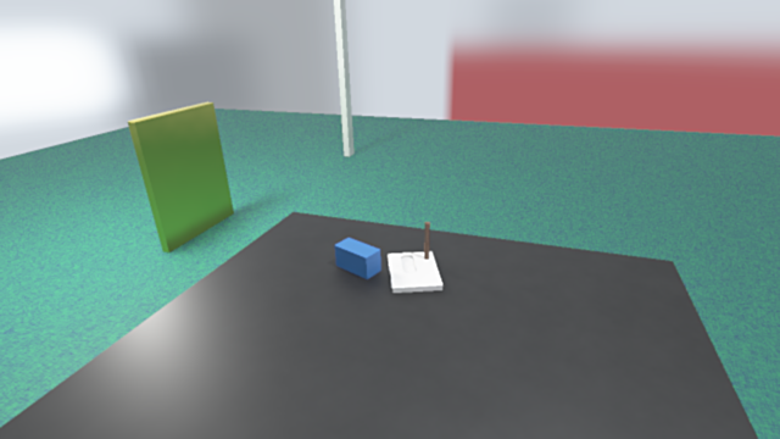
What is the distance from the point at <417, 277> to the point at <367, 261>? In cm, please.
8.5 cm
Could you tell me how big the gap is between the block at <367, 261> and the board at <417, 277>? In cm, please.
1.5 cm
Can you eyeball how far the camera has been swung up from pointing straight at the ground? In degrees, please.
65°
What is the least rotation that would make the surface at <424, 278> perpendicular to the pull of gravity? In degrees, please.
0°
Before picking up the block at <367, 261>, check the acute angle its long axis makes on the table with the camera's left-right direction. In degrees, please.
39°
